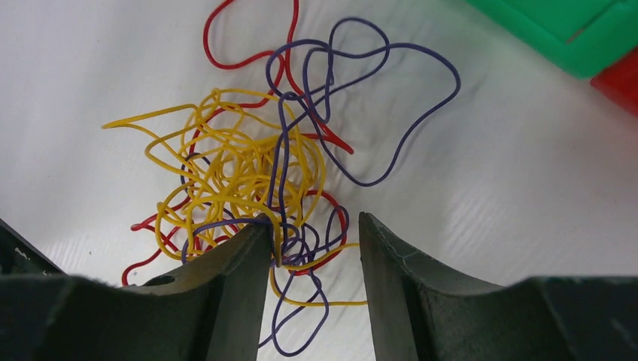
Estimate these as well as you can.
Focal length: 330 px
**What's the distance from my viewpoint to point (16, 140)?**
Point (16, 140) sits about 26.2 centimetres away.

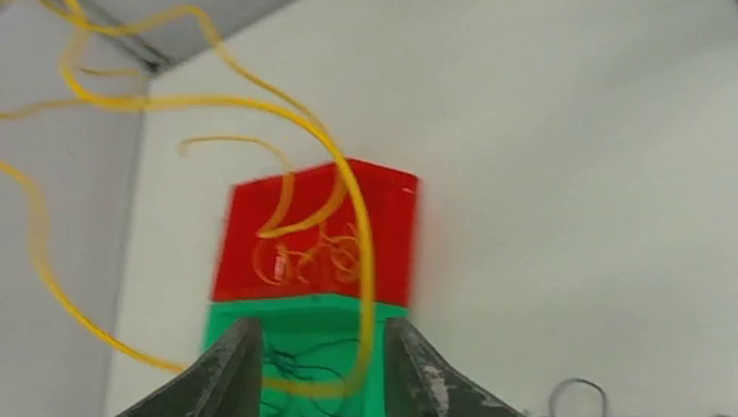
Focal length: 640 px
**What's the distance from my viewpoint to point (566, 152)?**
Point (566, 152) sits about 53.6 centimetres away.

